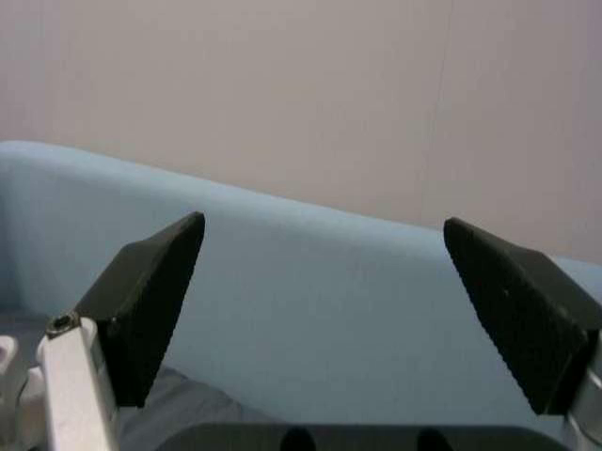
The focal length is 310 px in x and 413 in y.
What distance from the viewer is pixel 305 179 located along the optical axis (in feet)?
2.609

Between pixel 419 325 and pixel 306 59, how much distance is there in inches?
20.64

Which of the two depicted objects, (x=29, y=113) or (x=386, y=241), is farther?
(x=29, y=113)

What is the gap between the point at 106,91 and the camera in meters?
0.896

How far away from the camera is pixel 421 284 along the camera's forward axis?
560 mm

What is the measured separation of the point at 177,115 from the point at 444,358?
79.4 centimetres

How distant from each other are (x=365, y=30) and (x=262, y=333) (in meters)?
0.574

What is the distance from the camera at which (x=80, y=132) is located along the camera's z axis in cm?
94.2

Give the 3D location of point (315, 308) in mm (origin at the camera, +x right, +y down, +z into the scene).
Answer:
(37, 128, 638)

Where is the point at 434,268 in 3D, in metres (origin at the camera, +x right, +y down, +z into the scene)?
(0.247, 0.056, 0.551)

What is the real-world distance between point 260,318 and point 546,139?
0.691 m

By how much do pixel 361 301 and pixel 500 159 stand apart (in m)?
0.410

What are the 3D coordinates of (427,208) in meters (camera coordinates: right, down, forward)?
(0.314, -0.034, 0.737)

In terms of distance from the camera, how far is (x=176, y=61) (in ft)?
2.719

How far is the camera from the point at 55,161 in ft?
1.669

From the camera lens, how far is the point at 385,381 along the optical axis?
625 millimetres

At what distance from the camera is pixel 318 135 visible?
0.772m

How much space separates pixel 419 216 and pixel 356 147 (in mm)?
198

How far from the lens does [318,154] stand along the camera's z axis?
2.555 ft

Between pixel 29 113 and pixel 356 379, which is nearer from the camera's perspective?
pixel 356 379

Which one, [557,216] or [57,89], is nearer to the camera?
[557,216]
